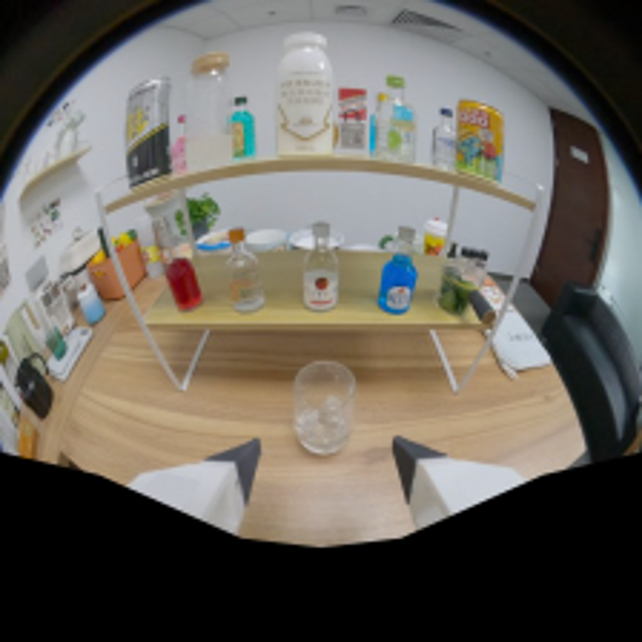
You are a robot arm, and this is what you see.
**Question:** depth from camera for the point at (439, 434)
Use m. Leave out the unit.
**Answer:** 0.32

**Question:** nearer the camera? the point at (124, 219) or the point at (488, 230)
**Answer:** point at (124, 219)

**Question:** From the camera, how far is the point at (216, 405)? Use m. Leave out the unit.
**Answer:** 0.36

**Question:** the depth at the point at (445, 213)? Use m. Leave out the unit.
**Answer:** 1.86

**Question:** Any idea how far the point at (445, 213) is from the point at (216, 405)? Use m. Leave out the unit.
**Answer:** 2.24

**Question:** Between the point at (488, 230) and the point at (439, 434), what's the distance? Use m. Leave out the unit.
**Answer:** 2.40

